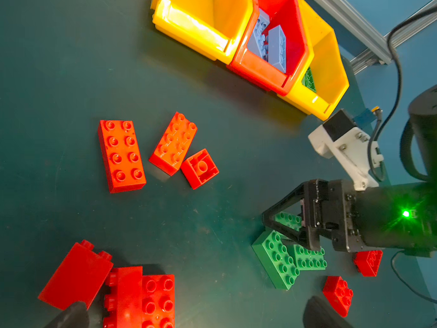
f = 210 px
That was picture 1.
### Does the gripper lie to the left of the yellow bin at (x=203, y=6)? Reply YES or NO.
YES.

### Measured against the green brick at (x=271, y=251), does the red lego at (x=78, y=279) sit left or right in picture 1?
Left.

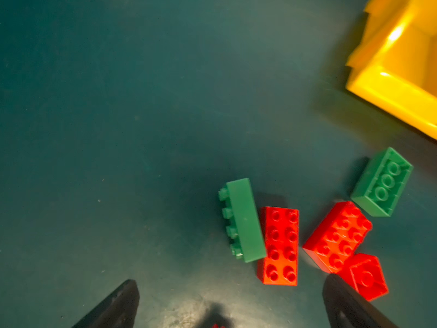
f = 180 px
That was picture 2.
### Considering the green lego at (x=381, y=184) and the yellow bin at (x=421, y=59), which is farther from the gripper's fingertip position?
The yellow bin.

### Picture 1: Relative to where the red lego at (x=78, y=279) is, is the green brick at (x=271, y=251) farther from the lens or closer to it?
Farther.

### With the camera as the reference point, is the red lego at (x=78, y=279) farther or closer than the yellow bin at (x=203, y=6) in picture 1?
Closer.

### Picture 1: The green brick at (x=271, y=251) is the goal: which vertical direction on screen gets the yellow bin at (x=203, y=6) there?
Down.

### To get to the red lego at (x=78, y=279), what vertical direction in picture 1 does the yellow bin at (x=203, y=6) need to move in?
Down.

